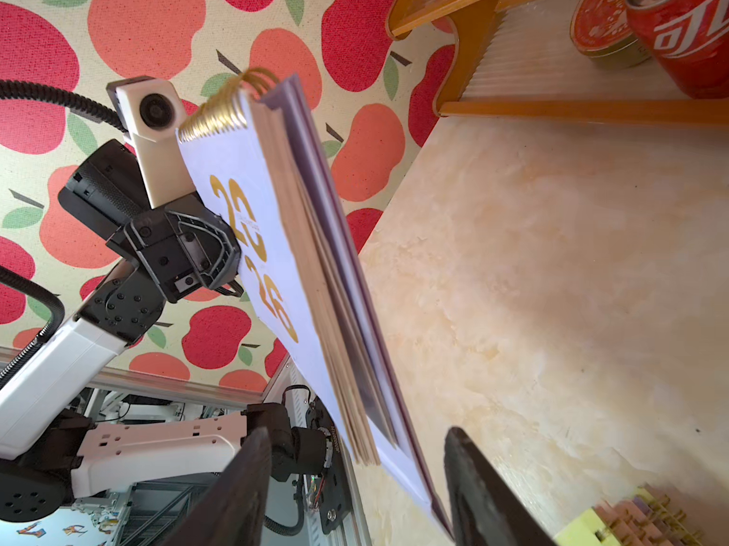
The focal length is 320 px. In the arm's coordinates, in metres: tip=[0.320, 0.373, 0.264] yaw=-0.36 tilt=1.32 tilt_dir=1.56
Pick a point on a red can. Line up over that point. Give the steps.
Red can: pixel (721, 39)
Going straight down, the gripper lands at: (643, 503)
Offset right in the image ≈ 0.171 m
Offset up in the image ≈ 0.221 m
Image right, in the arm's axes = (cos(yaw), sin(yaw)) = (cos(-0.36), sin(-0.36)) = (0.936, -0.352)
Image up, in the arm's axes = (-sin(yaw), cos(yaw)) = (0.352, 0.936)
Move = offset right × image right + offset up × image up = 0.171 × (0.936, -0.352) + 0.221 × (0.352, 0.936) = (0.238, 0.147) m
New position = tip + move = (0.320, 0.373) + (0.238, 0.147) = (0.558, 0.520) m
Distance to move = √(0.238² + 0.147²) = 0.280 m
Already lined up (within 0.02 m)? 0.280 ≥ 0.02, so no
